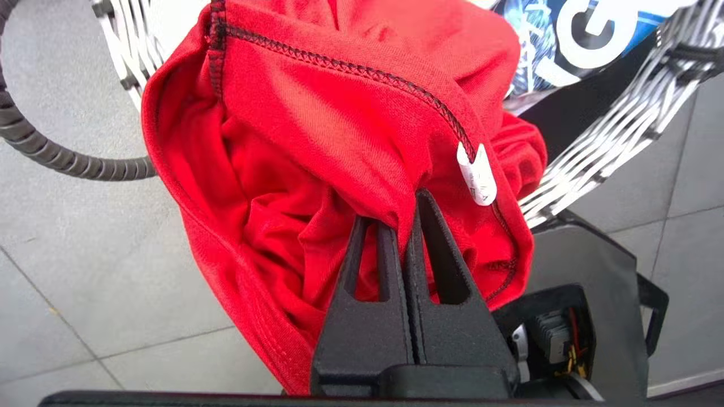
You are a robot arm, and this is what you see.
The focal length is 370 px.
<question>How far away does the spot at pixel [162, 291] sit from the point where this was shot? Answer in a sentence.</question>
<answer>The distance between the lens and the spot at pixel [162, 291] is 691 millimeters.</answer>
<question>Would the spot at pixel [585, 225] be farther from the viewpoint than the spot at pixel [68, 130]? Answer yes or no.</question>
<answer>no</answer>
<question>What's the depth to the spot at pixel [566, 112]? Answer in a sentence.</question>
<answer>In camera coordinates, the spot at pixel [566, 112] has a depth of 260 millimeters.</answer>
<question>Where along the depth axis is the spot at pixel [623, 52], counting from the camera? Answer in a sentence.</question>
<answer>From the look of it, the spot at pixel [623, 52] is 221 millimeters from the camera.</answer>
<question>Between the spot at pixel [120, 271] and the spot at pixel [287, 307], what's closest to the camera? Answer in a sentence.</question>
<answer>Of the two, the spot at pixel [120, 271] and the spot at pixel [287, 307], the one nearest the camera is the spot at pixel [287, 307].</answer>
